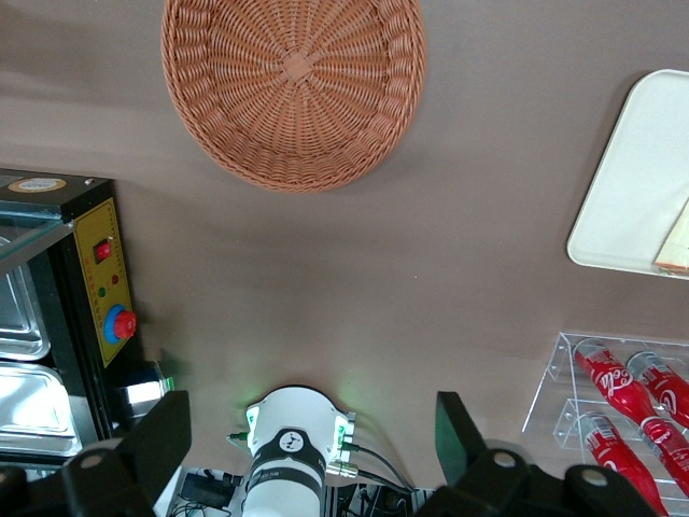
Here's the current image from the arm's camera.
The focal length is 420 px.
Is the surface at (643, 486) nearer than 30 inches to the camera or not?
yes
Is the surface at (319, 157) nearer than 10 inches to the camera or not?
no
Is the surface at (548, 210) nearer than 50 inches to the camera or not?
yes
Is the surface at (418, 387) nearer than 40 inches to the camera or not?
yes
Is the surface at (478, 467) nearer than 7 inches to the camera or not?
yes
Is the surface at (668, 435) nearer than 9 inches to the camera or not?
no
